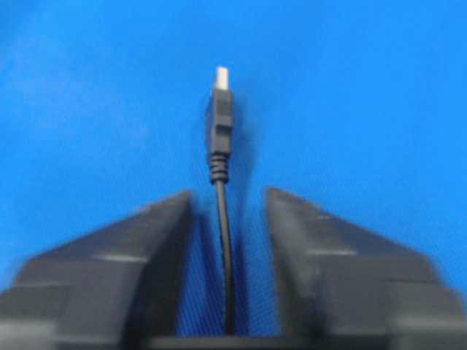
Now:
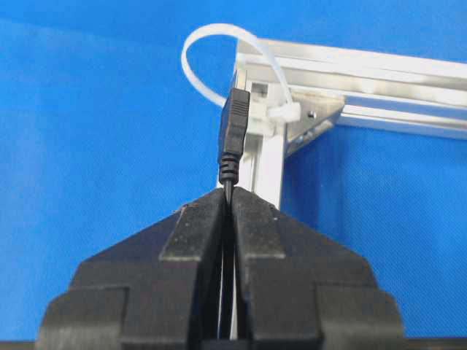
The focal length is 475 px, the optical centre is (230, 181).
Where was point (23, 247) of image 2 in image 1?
[340, 99]
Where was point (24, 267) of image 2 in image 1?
[341, 119]
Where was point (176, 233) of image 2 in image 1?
on the gripper
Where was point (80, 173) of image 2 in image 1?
[400, 39]
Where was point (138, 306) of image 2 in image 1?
on the gripper
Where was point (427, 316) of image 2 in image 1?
out of view
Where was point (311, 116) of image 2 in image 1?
out of view
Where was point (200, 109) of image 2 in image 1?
out of view
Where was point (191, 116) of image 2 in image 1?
out of view
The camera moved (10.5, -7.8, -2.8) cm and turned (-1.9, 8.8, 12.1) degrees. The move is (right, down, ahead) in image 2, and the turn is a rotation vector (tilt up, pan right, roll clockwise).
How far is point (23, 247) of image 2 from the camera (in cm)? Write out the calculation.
Match in image 1: (340, 99)
Lens distortion: small
Without the rotation = (340, 99) rotated by (1.9, -8.8, -12.1) degrees = (245, 71)
Shift in x = 245 - 23 = 222 px
Pixels from centre = 245 - 230 = 15 px
Depth = (focal length * move right - pixels from centre * move ahead) / shift = (475 * 10.5 - 15 * (-2.8)) / 222 = (4987.5 - (-42)) / 222 = 5029.5 / 222 = 22.7 cm
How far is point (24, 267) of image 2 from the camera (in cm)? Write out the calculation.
Match in image 1: (341, 119)
Lens distortion: small
Without the rotation = (341, 119) rotated by (1.9, -8.8, -12.1) degrees = (250, 90)
Shift in x = 250 - 24 = 226 px
Pixels from centre = 250 - 230 = 20 px
Depth = (focal length * move right - pixels from centre * move ahead) / shift = (475 * 10.5 - 20 * (-2.8)) / 226 = (4987.5 - (-56)) / 226 = 5043.5 / 226 = 22.3 cm
